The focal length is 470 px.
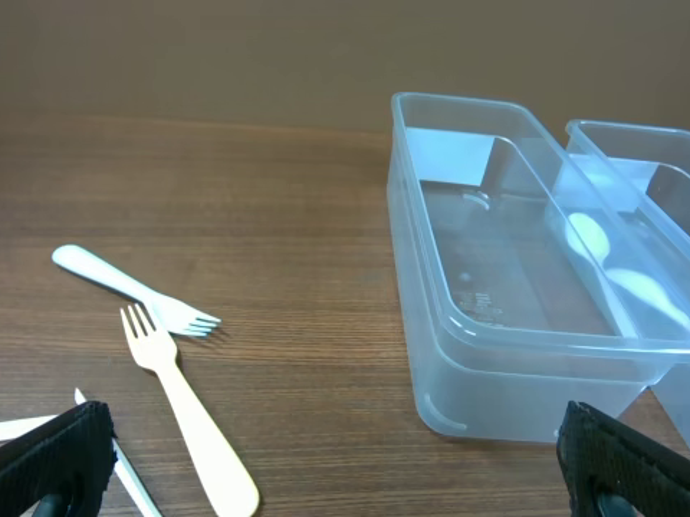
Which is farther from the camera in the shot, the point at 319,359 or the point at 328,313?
the point at 328,313

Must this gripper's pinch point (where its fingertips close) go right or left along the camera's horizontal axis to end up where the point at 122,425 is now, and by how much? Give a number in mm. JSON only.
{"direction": "left", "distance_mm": 122}

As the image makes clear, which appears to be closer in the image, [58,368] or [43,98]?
[58,368]

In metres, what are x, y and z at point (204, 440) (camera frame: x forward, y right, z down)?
(0.253, -0.077, 0.099)

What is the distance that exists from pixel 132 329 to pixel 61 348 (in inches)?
1.73

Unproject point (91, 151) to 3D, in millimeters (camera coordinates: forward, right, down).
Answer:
(498, -274, -116)

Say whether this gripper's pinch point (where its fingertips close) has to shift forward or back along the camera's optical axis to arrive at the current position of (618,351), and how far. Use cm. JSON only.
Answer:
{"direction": "forward", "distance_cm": 11.4}

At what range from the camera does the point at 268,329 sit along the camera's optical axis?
1.066 ft

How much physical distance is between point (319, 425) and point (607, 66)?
56.1 cm

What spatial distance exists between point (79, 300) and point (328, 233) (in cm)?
20.4

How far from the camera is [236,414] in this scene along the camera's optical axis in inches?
10.68

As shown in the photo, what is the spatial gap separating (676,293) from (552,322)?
0.381ft

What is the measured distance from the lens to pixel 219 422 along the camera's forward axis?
265 millimetres

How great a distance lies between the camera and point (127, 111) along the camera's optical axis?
57.3 centimetres

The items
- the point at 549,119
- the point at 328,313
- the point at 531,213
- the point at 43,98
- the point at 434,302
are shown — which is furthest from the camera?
the point at 549,119

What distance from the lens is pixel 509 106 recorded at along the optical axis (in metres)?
0.443

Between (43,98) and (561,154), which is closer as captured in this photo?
(561,154)

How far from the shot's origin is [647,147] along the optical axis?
44.2 cm

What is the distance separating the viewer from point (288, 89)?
1.865ft

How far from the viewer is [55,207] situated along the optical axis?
0.412 m

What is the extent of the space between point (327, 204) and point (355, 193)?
0.039 metres

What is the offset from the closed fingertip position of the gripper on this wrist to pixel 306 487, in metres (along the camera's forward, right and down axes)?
(0.147, -0.018, 0.086)

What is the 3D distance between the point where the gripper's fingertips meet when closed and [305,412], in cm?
19.2

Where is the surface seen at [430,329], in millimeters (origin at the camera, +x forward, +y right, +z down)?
(240, 44, 36)

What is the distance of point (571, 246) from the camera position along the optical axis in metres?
0.362

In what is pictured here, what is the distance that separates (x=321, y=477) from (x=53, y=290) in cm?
23.6

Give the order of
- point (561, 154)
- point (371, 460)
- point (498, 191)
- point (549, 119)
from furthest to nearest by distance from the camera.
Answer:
point (549, 119), point (498, 191), point (561, 154), point (371, 460)
